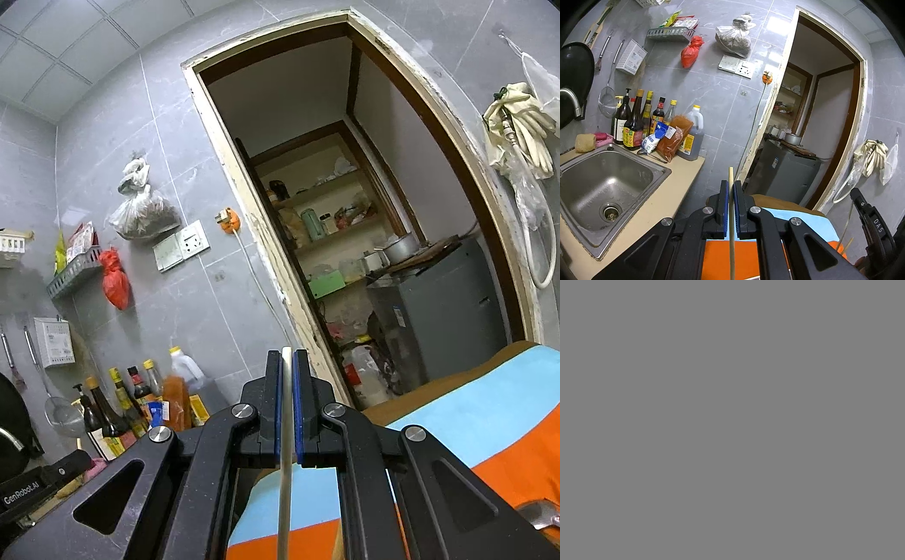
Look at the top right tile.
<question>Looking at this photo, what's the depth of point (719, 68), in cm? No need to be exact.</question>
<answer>Point (719, 68) sits about 56 cm away.</answer>
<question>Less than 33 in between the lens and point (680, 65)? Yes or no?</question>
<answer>yes</answer>
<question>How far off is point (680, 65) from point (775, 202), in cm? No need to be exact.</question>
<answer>It's about 79 cm.</answer>
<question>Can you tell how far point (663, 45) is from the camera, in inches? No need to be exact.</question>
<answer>20 in or so.</answer>
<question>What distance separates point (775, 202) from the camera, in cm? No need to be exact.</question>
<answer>Its depth is about 47 cm.</answer>
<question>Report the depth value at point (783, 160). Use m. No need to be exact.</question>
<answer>Somewhere near 1.07 m.</answer>
